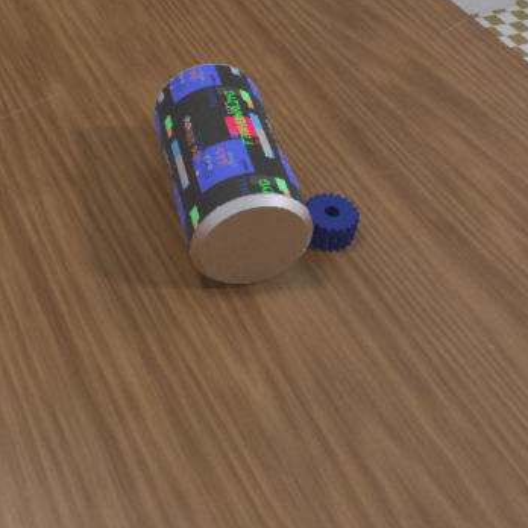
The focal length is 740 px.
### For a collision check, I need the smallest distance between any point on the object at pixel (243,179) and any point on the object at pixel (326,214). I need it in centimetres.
1.2 centimetres

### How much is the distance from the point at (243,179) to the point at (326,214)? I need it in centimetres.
8.8 centimetres

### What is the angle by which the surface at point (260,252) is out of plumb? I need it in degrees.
0 deg

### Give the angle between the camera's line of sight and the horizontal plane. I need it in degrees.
47 deg

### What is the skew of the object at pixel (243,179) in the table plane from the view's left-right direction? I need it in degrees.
75 deg

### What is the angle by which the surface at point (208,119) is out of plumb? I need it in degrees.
68 deg

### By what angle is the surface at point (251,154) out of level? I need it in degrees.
5 deg

